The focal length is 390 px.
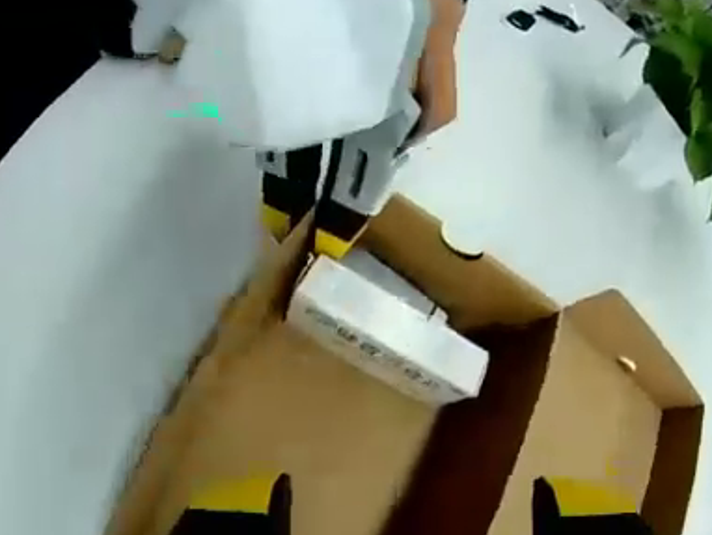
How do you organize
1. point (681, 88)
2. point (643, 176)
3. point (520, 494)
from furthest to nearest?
1. point (643, 176)
2. point (681, 88)
3. point (520, 494)

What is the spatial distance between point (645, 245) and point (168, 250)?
55.6 cm

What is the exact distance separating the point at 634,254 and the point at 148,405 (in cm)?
54.0

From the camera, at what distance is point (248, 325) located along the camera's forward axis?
0.711ft

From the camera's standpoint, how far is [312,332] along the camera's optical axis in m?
0.253

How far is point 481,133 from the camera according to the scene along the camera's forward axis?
0.411m

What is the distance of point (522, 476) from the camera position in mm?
172

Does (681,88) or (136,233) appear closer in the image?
(136,233)

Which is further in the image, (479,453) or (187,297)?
(187,297)

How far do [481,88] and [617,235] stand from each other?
10.10 inches

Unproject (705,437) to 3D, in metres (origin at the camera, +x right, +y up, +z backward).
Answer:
(0.466, -0.218, -0.333)

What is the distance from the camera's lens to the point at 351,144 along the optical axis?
0.170 meters

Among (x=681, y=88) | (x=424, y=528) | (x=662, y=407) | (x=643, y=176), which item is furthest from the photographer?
(x=643, y=176)

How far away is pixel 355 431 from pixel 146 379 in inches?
5.69

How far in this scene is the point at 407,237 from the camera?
0.764ft

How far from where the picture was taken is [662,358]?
0.204 meters

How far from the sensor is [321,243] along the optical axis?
22.2cm

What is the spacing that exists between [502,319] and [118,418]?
26.5 centimetres

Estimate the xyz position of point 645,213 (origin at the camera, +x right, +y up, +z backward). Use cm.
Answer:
(42.6, 9.2, -46.7)

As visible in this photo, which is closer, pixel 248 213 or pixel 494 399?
pixel 494 399

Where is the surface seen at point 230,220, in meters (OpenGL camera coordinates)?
(-0.095, 0.036, -0.287)

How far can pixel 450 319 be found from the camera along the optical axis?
0.275m

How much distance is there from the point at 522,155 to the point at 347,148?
0.323 meters
